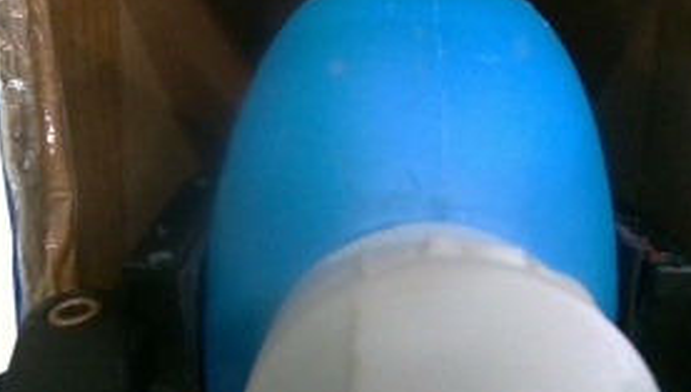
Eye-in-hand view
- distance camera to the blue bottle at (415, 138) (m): 0.07
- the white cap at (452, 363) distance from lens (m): 0.05
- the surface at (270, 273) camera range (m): 0.07
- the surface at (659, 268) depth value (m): 0.07
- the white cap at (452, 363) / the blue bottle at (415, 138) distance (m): 0.03
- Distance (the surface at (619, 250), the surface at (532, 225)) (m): 0.02
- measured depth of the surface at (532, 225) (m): 0.07
